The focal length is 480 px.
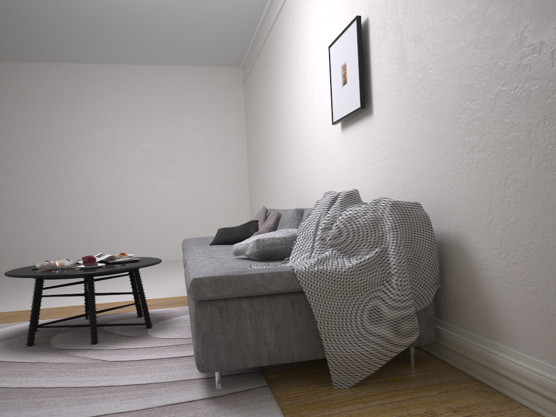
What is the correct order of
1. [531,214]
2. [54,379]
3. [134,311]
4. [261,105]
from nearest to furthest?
1. [531,214]
2. [54,379]
3. [134,311]
4. [261,105]

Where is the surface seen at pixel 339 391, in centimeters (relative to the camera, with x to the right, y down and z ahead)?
(17, 74, 195)

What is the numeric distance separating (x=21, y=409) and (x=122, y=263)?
146 cm

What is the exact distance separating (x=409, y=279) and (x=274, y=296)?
2.00 ft

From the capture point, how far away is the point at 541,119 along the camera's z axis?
5.27 ft

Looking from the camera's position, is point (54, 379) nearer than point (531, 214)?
No

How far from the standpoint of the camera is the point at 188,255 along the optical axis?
3.71 meters

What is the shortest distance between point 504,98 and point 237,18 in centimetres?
504

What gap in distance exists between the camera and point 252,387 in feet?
6.57

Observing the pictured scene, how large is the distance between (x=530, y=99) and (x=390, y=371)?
1.27m

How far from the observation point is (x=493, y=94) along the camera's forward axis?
6.04 feet

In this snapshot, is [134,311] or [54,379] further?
[134,311]

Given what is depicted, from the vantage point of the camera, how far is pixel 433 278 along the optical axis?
7.11 ft

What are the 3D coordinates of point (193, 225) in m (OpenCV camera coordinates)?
(-1.73, 0.28, 8.00)

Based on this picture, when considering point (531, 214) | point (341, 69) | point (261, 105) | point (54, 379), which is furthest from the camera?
point (261, 105)

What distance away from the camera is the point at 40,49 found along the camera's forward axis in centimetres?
689

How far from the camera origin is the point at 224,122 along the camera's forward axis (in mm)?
8145

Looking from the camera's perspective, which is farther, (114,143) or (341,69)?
(114,143)

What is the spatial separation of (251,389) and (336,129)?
2.18m

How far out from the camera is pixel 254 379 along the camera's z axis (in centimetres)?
210

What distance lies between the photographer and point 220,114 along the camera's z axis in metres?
8.14

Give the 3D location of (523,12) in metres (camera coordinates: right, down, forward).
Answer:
(0.78, -0.68, 1.67)

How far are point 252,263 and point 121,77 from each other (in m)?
6.21
